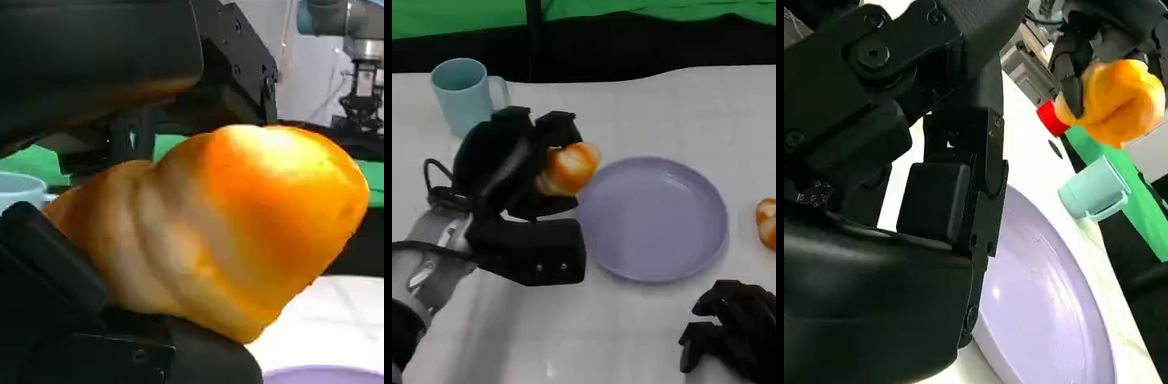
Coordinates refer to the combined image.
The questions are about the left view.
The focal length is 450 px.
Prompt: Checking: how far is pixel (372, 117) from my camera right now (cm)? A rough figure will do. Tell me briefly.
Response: The depth of pixel (372, 117) is 85 centimetres.

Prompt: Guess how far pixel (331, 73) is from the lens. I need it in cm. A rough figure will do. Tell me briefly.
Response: Measured from the camera, pixel (331, 73) is 143 centimetres away.

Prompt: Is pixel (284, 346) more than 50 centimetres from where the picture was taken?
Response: no

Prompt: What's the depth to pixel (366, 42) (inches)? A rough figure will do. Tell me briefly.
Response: From the viewpoint of this photo, pixel (366, 42) is 31 inches away.

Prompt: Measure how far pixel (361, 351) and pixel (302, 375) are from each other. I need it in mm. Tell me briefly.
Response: Pixel (361, 351) and pixel (302, 375) are 99 millimetres apart.

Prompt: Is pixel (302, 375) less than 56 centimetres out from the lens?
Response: yes

